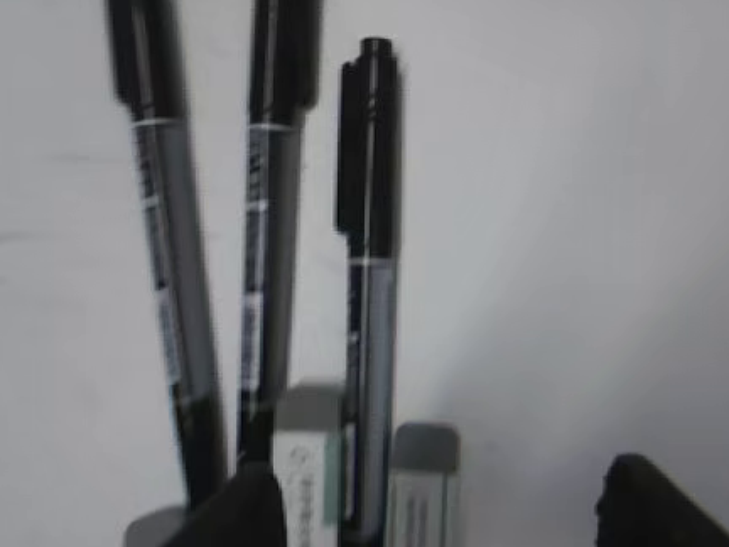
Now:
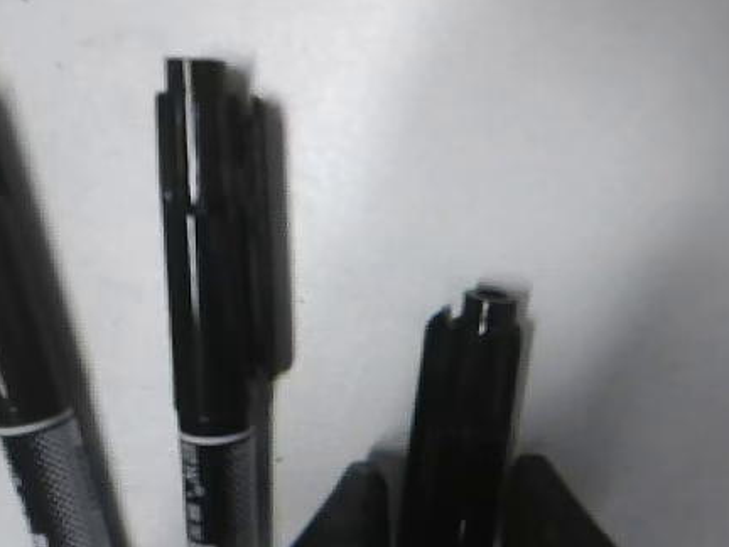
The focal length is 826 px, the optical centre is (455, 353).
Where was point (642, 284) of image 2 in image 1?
[512, 15]
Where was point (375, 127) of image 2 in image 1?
out of view
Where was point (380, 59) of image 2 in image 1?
out of view
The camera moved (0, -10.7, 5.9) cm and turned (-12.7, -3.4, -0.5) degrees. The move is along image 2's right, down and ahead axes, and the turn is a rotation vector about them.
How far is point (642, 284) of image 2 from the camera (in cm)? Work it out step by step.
Match in image 1: (512, 15)
Lens distortion: small
With the camera's turn undone = (512, 15) rotated by (12.7, 3.4, 0.5) degrees = (577, -227)
Shift in y = -227 - 284 = -511 px
Pixels from centre = -227 - 353 = -580 px
Depth = (focal length * move down - pixels from centre * move ahead) / shift = (826 * (-10.7) - (-580) * 5.9) / (-511) = (-8838.2 - (-3422)) / (-511) = -5416.2 / (-511) = 10.6 cm
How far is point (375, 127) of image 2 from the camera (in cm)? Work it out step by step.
Match in image 1: out of view, so can't triangulate
Depth by eye: about 10.4 cm
